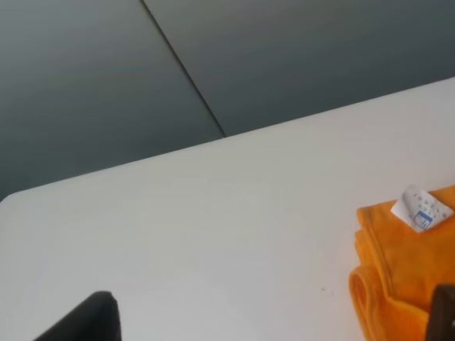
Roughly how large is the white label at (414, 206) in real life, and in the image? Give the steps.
Physical size ~ 3.5 cm
Opposite edges: (401, 196), (438, 223)
Apparent size = sqrt((438 - 401)**2 + (223 - 196)**2) = 46 px
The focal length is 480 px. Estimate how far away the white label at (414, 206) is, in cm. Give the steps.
Distance = focal length * physical size / apparent size = 480 * 3.5 / 46 = 36.5 cm
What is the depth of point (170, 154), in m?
0.521
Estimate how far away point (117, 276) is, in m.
0.485
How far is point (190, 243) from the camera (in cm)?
47.9
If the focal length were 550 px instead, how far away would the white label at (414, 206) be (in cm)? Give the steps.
Distance = focal length * physical size / apparent size = 550 * 3.5 / 46 = 41.8 cm
